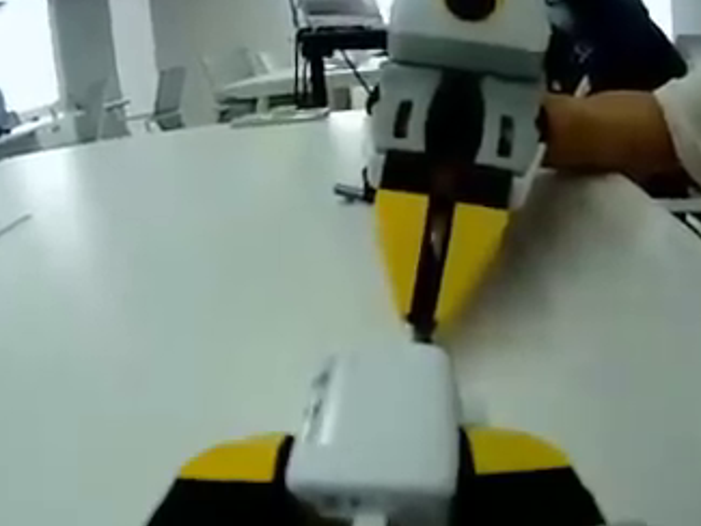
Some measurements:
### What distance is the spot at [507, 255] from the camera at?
22.7 cm

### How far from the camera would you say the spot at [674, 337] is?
14.7 cm

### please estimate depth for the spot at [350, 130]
58.1 cm

